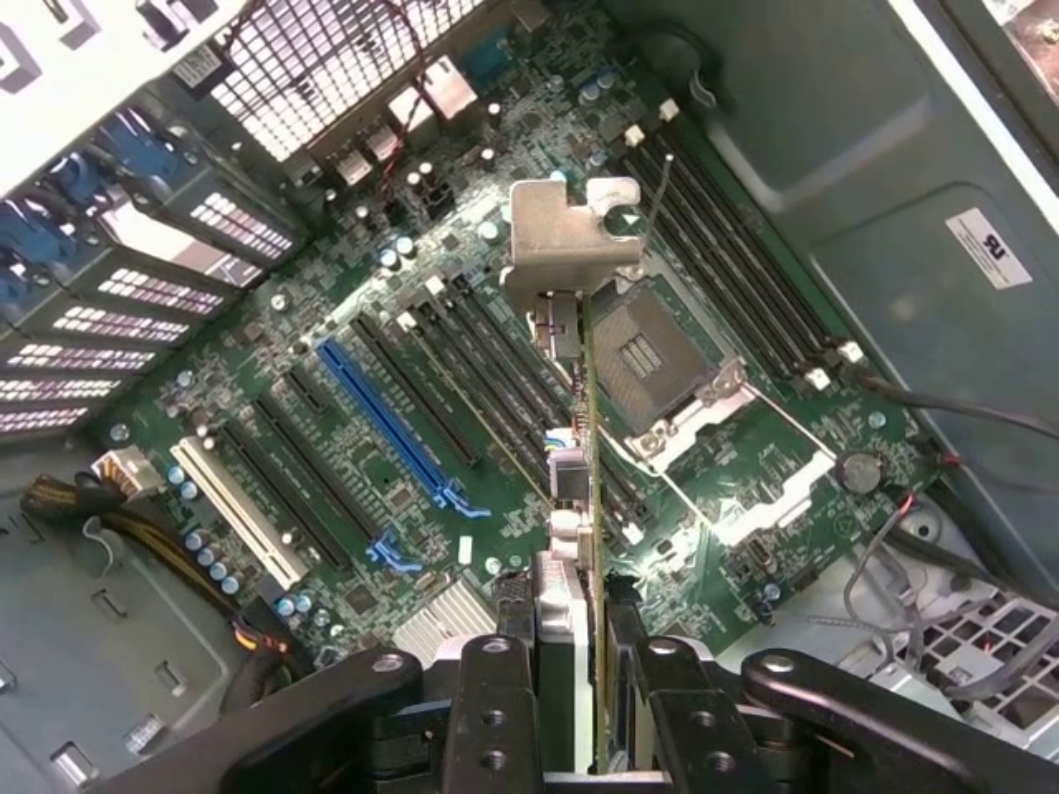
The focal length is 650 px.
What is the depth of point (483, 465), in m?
0.318
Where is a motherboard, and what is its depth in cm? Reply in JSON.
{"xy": [351, 437], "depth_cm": 31.6}
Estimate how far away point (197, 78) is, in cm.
18.0
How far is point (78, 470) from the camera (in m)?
0.297
